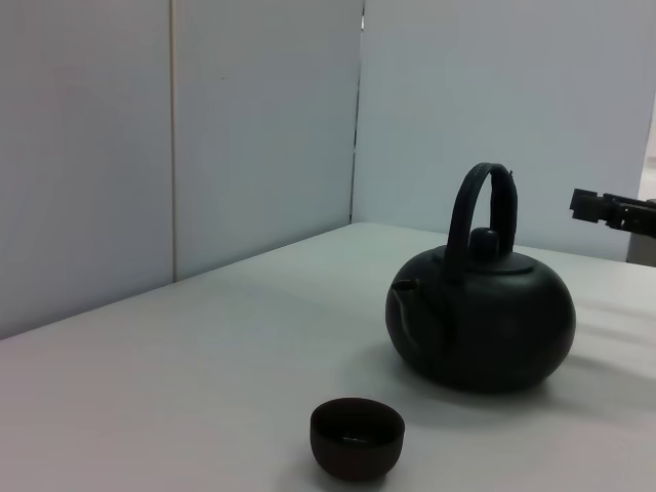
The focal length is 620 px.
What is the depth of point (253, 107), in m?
0.723
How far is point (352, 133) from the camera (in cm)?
94.5
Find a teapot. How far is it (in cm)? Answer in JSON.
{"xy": [482, 319], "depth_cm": 40.4}
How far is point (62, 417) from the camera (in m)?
0.387
